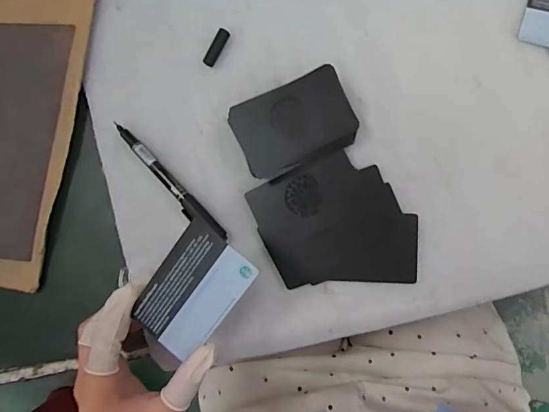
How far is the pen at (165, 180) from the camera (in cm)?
34.8
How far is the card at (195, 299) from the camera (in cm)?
28.2
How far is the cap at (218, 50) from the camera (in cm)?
34.9
